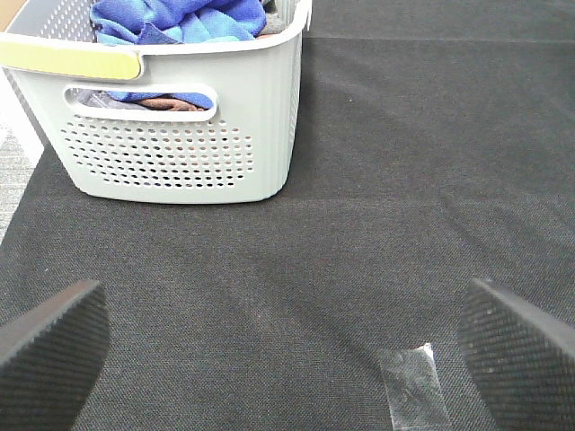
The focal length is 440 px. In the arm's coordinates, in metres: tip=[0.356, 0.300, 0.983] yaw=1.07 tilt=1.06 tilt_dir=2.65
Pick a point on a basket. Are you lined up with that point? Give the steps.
Basket: at (181, 135)
Spot straight below the gripper: below the image
Error right in the image ≈ -0.088 m
Error up in the image ≈ 0.234 m
Image right, in the arm's axes = (cos(yaw), sin(yaw)) = (cos(1.07), sin(1.07)) = (0.480, 0.877)
Image up, in the arm's axes = (-sin(yaw), cos(yaw)) = (-0.877, 0.480)
Move = error right × image right + error up × image up = -0.088 × (0.480, 0.877) + 0.234 × (-0.877, 0.480) = (-0.247, 0.035) m
Goal = tip + move = (0.356, 0.300) + (-0.247, 0.035) = (0.109, 0.335) m
Length of the move = √((-0.247)² + 0.035²) = 0.249 m
Lined up (within 0.02 m)? 0.249 ≥ 0.02, so no
